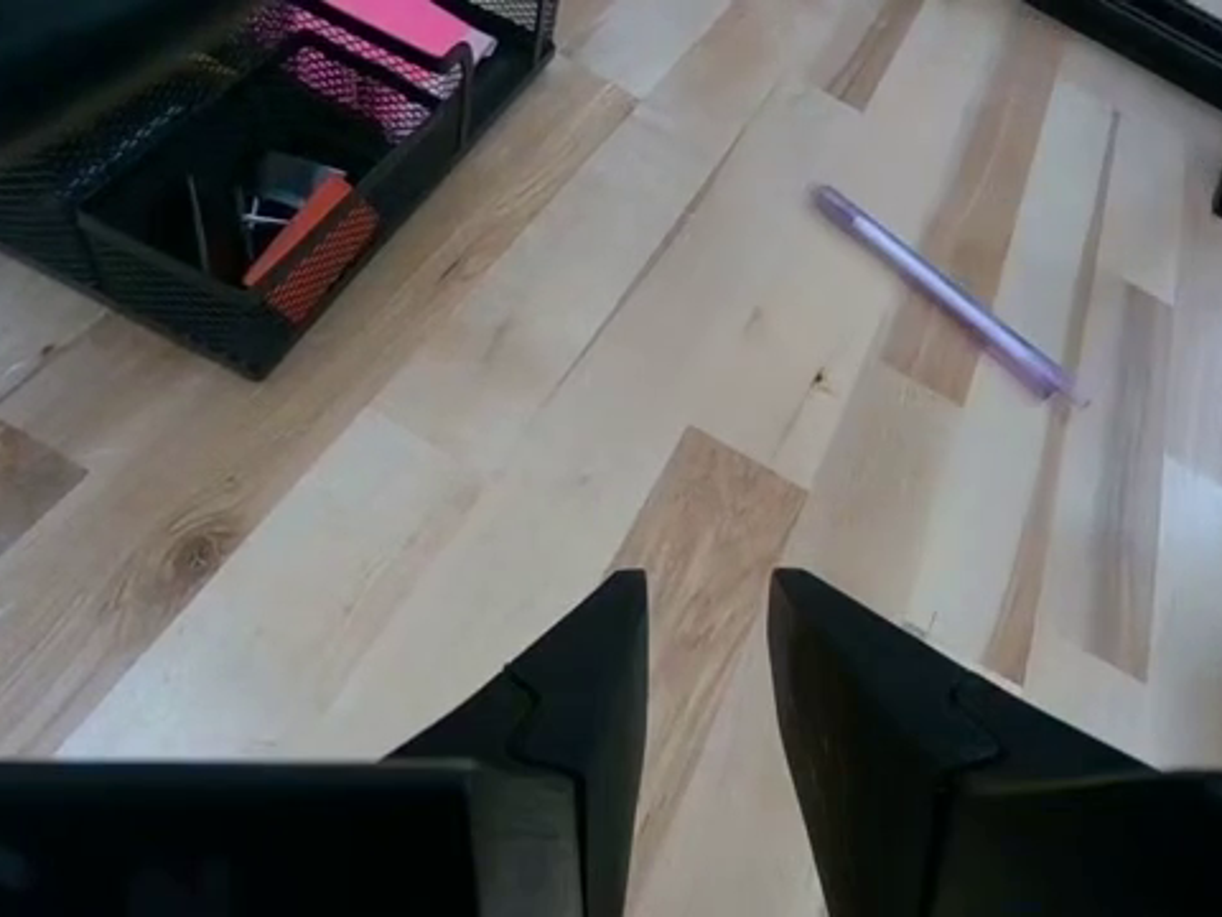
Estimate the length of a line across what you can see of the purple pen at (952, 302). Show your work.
Real size ≈ 14.5 cm
Edge pixels: (812, 190), (1081, 405)
Size in the image = √((1081 − 812)² + (405 − 190)²) = 344 px
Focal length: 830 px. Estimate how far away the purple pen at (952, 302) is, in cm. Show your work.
Depth = focal length × real size ÷ size in the image = 830 × 14.5 ÷ 344 = 35.0 cm
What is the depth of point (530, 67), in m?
0.34
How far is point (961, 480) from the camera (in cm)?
29.9
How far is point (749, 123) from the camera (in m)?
0.38
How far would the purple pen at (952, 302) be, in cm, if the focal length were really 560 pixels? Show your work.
Depth = focal length × real size ÷ size in the image = 560 × 14.5 ÷ 344 = 23.6 cm
